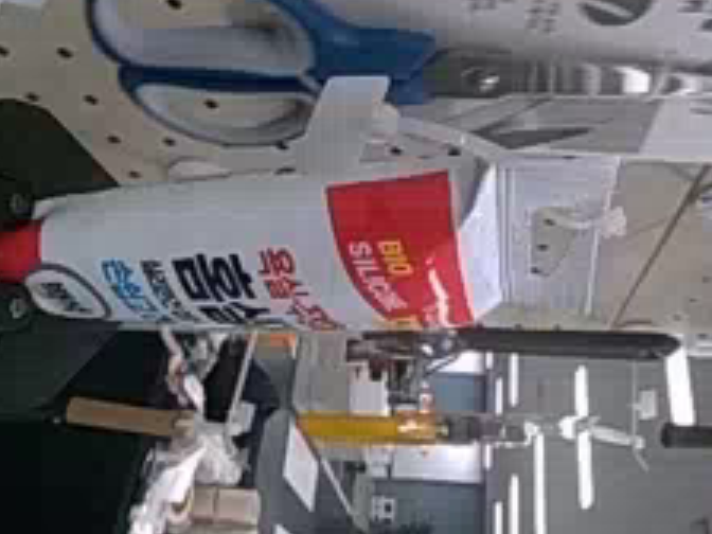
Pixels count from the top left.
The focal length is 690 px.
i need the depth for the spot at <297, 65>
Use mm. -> 179 mm
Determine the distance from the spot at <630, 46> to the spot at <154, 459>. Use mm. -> 1335 mm
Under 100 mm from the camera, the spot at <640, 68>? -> no
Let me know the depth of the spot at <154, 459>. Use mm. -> 1351 mm
